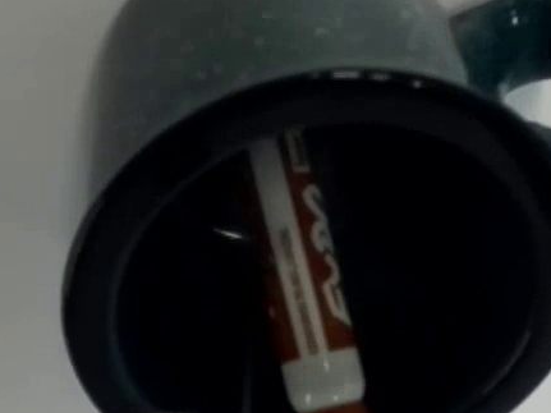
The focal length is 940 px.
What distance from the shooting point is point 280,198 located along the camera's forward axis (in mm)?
198

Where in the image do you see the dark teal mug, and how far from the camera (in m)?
(275, 5), 0.181 m

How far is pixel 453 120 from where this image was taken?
0.157 metres

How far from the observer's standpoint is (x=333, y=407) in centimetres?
19.2

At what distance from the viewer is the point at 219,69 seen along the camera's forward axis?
0.165 meters

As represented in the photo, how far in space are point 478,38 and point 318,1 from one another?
0.196ft

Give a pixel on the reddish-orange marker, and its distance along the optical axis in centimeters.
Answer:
[318,325], 19.3 centimeters

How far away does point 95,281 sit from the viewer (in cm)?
16.4

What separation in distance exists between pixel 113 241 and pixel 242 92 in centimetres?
3.4

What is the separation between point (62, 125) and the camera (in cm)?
24.9

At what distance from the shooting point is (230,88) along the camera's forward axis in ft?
0.499

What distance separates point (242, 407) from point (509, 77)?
0.338 feet

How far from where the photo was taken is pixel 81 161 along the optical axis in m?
0.255

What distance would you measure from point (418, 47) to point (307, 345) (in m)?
0.064

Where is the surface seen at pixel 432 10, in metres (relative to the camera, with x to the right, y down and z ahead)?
(0.034, -0.043, 0.210)

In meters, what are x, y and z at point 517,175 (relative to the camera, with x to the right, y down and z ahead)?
(0.042, -0.005, 0.165)
